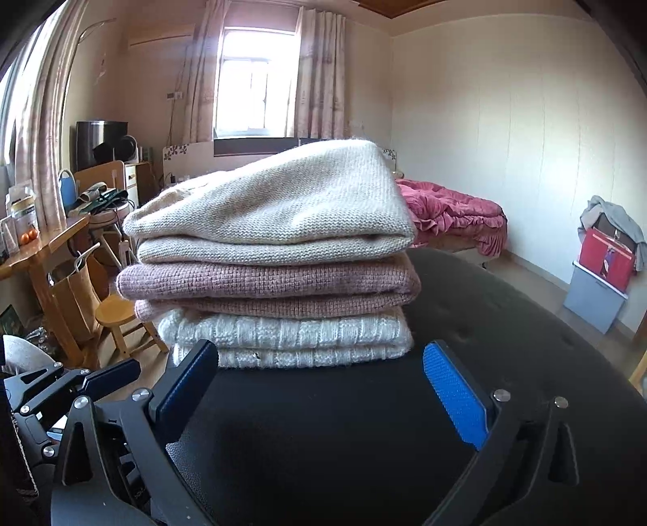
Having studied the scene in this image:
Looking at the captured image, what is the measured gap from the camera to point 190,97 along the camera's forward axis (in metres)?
1.804

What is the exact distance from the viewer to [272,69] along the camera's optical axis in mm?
2091

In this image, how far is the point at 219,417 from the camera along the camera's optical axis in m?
0.139

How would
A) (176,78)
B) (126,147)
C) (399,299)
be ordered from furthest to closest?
(176,78) > (126,147) > (399,299)

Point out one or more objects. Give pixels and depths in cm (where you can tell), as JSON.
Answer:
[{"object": "wooden table", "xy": [45, 247]}, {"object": "grey bin", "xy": [594, 299]}, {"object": "pink cover", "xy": [453, 215], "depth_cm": 108.2}]

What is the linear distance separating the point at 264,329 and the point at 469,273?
1.164ft

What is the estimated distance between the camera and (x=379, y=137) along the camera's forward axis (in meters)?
2.994

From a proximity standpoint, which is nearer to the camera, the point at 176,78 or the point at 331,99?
the point at 176,78

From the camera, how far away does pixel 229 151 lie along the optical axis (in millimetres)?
2209

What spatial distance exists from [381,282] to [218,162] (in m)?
2.507

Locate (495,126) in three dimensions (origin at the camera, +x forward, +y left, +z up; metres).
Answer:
(1.725, -1.788, 1.460)

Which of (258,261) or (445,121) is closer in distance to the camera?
(258,261)

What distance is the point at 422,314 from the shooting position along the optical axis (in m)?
0.264

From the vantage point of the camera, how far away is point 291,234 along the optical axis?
0.504 feet

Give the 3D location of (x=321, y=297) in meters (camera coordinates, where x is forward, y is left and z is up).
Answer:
(0.180, -0.002, -0.019)

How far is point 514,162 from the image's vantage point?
166.7cm

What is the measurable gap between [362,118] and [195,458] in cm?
346.2

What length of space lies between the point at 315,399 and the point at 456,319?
0.190m
